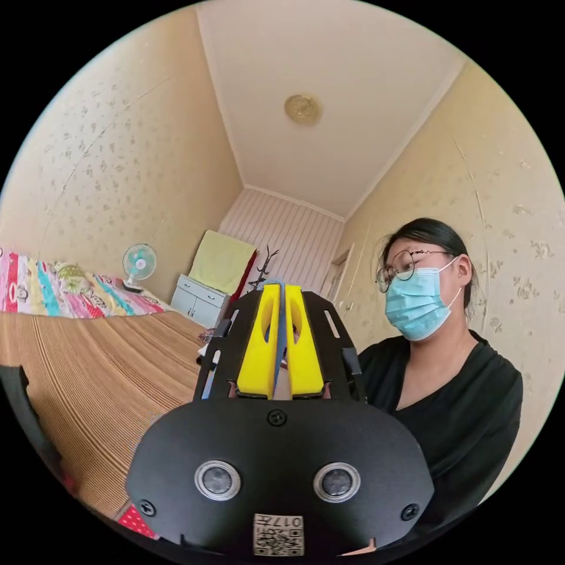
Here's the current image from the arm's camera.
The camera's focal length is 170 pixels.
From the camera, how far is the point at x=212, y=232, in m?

The depth is 2.952 m.

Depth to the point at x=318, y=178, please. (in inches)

103.8 in, roughly.

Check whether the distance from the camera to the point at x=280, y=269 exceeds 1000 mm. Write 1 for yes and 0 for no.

1

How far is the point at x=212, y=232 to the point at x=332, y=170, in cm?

That's roughly 248.7 cm.

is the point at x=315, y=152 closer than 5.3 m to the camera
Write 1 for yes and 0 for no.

1

